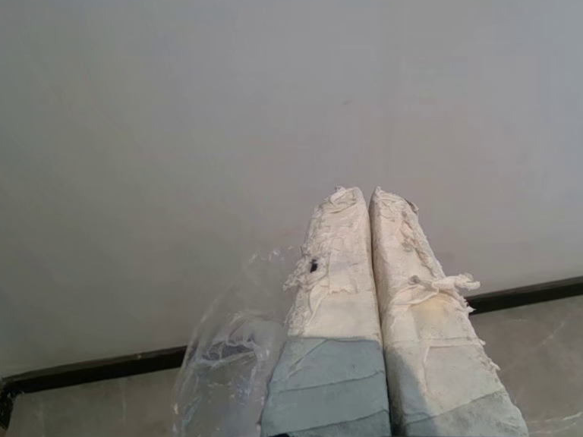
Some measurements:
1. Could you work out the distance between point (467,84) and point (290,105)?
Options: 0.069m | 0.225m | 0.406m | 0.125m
0.225m
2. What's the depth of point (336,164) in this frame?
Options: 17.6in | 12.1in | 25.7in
25.7in
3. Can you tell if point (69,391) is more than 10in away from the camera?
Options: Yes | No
Yes
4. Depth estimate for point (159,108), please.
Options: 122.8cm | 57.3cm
57.3cm
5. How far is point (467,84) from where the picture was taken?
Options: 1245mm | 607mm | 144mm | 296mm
607mm
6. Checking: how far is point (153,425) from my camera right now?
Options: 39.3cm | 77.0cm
77.0cm
